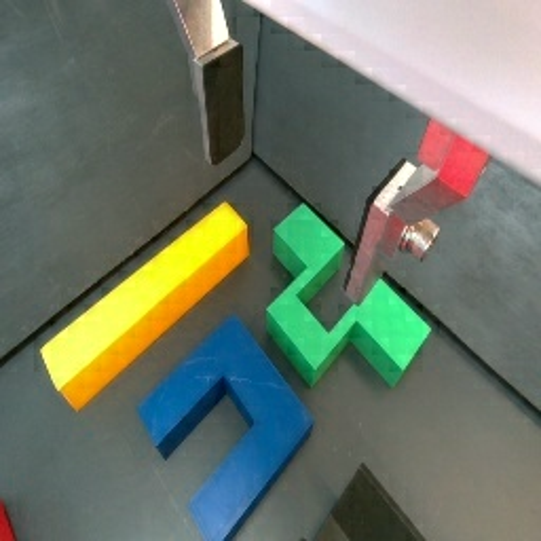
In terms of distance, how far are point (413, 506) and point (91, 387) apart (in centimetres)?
27.6

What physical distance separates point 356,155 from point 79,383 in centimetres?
32.3

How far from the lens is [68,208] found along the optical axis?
32.6 cm

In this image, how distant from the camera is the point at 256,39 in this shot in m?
0.431

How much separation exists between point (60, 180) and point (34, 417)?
16.6cm

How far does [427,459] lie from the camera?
27.2 centimetres

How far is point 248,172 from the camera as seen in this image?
0.433m

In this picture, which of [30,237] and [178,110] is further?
[178,110]

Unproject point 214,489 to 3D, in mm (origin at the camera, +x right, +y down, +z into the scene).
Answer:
(-35, 115, 234)

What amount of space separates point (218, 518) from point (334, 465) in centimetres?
10.0

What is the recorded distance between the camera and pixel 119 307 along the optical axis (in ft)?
0.962

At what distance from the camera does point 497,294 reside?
0.987ft

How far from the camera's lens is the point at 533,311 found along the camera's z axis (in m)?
0.287

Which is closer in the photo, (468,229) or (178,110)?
(468,229)

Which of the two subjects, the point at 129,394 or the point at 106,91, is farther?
the point at 106,91

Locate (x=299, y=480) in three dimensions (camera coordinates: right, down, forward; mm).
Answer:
(28, 125, 265)

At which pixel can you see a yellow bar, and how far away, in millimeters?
(148, 307), 294 millimeters

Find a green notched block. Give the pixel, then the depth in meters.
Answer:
(315,341), 0.288 meters

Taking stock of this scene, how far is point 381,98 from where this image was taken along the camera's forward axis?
35.6 cm
